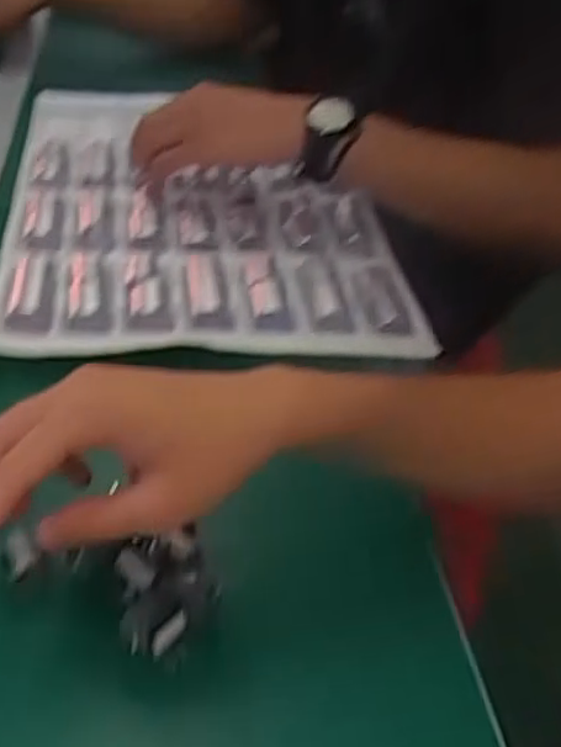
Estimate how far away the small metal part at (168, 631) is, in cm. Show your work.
Endpoints: (186, 616), (151, 651)
True span: about 2.4 cm
Apparent span = sqrt((186 - 151)^2 + (651 - 616)^2) = 49 px
Focal length: about 800 px
Depth = focal length * true span / apparent span = 800 * 2.4 / 49 = 39.2 cm
